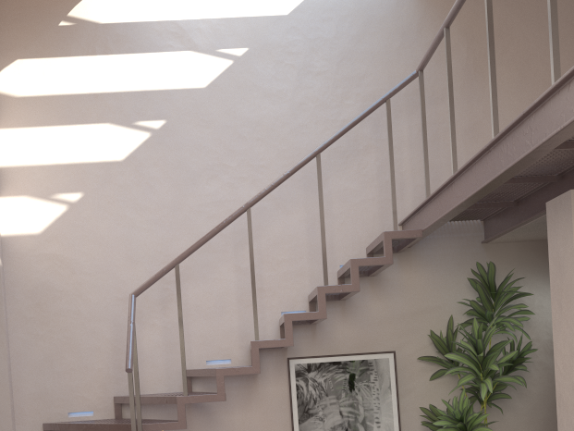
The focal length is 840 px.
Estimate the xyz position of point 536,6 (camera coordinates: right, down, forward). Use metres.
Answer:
(2.09, -1.70, 7.51)

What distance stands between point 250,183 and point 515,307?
2373 mm

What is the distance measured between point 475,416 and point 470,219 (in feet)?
5.76

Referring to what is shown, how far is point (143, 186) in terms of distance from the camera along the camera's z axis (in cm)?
711

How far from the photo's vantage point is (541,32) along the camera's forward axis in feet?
24.5

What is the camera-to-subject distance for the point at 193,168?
7148 millimetres

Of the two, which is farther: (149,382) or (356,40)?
(356,40)

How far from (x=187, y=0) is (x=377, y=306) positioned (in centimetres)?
296

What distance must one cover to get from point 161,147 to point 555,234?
343cm

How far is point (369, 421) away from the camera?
671cm

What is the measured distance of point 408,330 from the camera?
7002 millimetres

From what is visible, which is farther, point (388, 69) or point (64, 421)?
point (388, 69)

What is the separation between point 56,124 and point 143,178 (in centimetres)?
83

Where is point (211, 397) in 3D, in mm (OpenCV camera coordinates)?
(-550, 1302, 5936)

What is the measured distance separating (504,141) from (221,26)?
358cm

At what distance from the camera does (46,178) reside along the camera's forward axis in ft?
23.2

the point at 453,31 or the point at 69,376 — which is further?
the point at 453,31

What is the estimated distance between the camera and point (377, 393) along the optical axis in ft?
22.2

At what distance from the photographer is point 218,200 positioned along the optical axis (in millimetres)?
7113

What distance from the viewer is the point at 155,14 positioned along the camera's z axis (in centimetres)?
735

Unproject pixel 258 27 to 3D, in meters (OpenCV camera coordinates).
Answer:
(-0.24, -1.51, 7.37)
